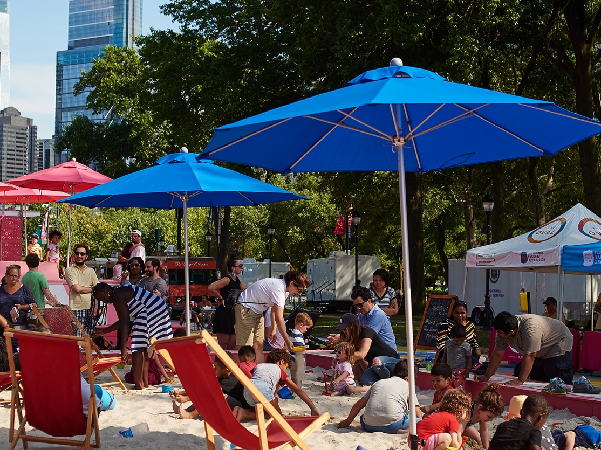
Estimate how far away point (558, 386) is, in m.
7.422
